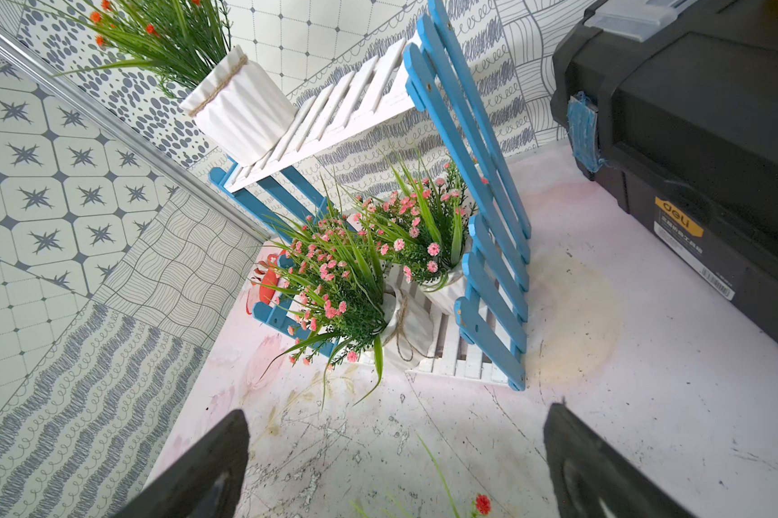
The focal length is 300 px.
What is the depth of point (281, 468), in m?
0.45
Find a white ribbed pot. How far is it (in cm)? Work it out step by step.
Position in the image: (238, 105)
Edges: (213, 139), (270, 78)
Size in pixels = sqrt((270 - 213)^2 + (139 - 78)^2) = 83 px
Physical size: about 8.4 cm
Distance = focal length * physical size / size in pixels = 300 * 8.4 / 83 = 30.4 cm
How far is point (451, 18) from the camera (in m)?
0.41
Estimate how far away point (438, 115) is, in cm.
21.8
